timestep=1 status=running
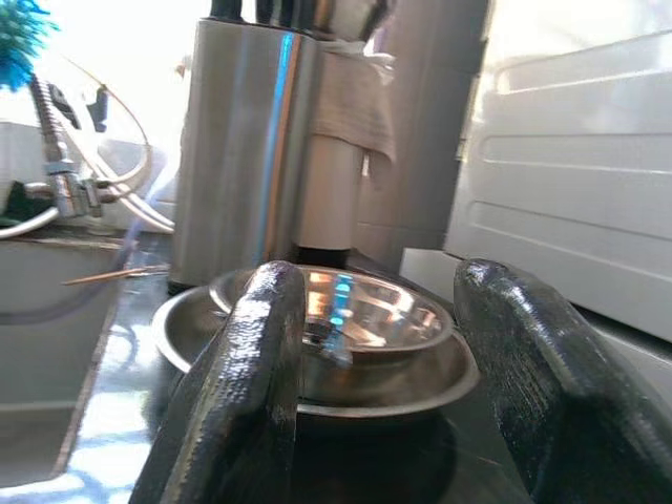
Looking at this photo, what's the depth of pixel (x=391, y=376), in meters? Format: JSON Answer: {"estimate_m": 0.222}
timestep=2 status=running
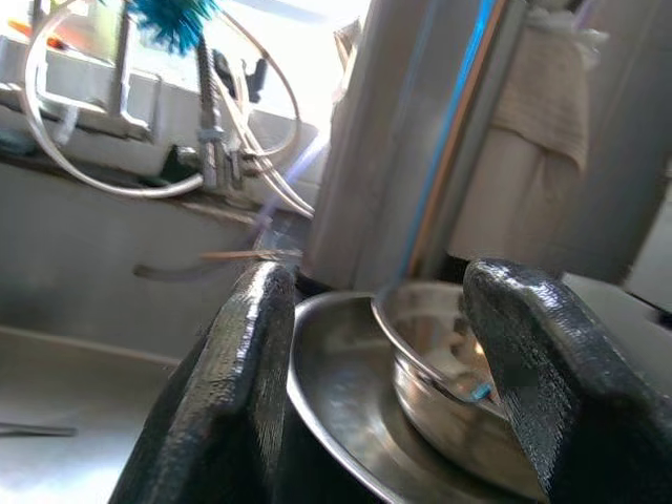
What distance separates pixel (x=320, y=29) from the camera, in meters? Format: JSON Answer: {"estimate_m": 0.538}
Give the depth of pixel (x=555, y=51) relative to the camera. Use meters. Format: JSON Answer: {"estimate_m": 0.409}
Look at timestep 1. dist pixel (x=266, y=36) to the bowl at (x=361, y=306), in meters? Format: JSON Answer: {"estimate_m": 0.232}
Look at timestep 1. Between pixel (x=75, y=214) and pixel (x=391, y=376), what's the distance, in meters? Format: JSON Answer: {"estimate_m": 0.341}
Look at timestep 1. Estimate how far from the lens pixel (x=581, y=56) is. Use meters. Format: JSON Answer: {"estimate_m": 0.428}
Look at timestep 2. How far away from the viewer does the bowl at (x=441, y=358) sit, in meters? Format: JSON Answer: {"estimate_m": 0.234}
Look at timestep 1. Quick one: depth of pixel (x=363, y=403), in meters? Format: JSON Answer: {"estimate_m": 0.219}
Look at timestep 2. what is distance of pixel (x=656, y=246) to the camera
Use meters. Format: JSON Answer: {"estimate_m": 0.439}
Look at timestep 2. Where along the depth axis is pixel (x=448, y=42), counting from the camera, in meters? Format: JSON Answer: {"estimate_m": 0.273}
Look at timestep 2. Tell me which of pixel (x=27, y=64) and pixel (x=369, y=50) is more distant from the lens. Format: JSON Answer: {"estimate": "pixel (x=27, y=64)"}
